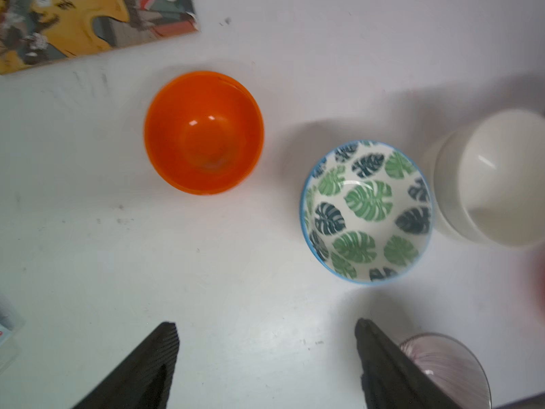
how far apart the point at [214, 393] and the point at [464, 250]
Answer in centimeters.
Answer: I get 33.5cm.
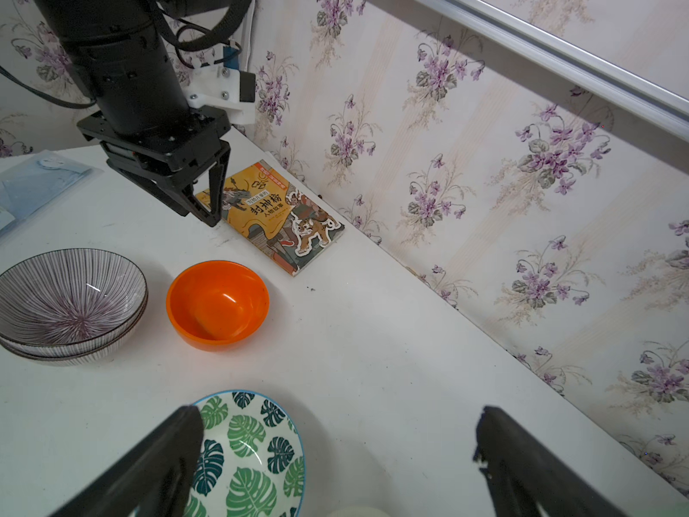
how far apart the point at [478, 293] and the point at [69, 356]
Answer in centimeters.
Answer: I get 60.0cm.
